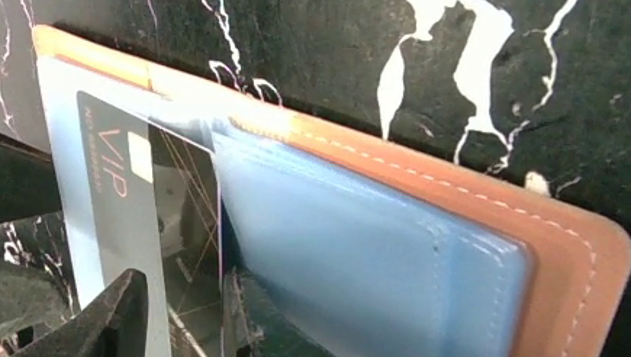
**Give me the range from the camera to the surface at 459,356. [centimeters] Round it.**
11cm

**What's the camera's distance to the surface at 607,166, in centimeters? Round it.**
9cm

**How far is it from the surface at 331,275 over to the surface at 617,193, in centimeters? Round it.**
5cm

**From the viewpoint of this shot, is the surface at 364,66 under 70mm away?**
No

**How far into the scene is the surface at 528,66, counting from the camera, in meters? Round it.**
0.09m

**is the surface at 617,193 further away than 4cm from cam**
Yes

